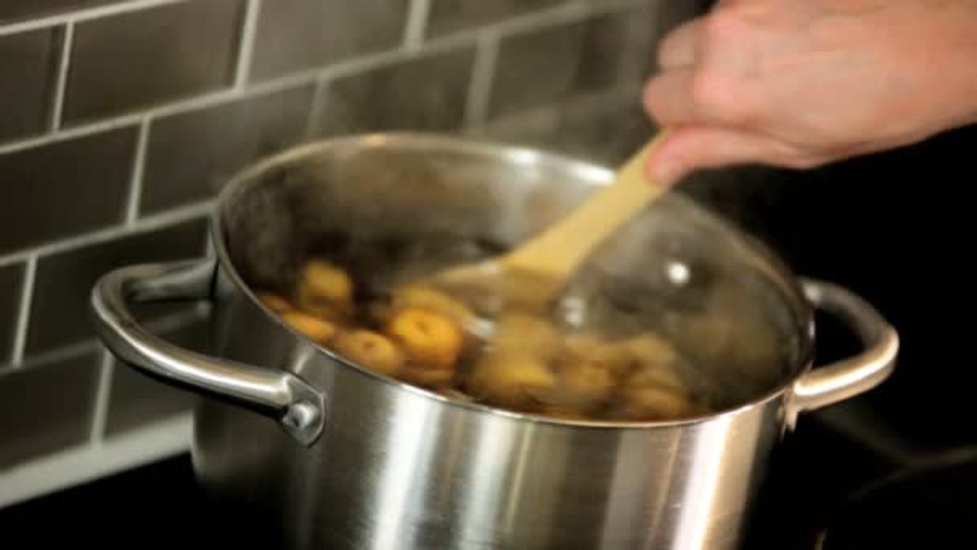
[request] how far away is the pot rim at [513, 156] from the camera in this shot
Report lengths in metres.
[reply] About 0.982 metres
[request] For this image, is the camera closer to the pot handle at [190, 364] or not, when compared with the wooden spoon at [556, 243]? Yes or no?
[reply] Yes
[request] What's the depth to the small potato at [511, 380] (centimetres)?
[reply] About 91.0 centimetres
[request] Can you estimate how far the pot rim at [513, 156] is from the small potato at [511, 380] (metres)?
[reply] About 0.115 metres
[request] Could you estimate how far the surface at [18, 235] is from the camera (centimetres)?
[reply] About 90.5 centimetres
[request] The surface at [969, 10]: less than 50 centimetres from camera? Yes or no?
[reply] No
